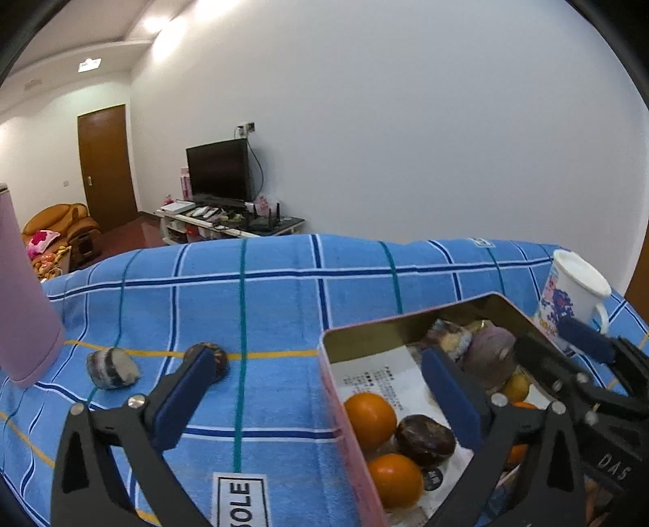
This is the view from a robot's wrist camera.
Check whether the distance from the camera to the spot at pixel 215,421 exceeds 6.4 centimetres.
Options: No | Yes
Yes
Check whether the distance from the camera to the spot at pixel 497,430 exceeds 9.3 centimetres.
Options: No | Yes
No
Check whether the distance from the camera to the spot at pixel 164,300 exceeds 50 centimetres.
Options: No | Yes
No
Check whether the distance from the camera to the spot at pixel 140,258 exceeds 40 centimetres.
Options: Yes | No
No
